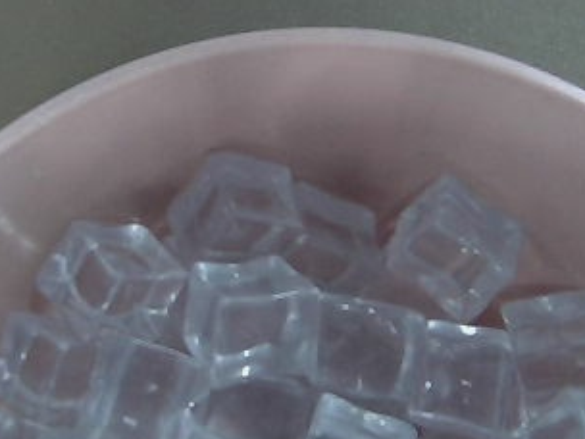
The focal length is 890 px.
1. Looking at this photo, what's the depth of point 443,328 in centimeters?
20.5
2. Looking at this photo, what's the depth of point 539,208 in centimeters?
20.3
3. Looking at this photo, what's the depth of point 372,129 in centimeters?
19.9
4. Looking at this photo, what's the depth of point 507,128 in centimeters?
18.9
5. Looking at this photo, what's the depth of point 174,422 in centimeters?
19.0
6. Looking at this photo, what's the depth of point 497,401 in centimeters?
19.7
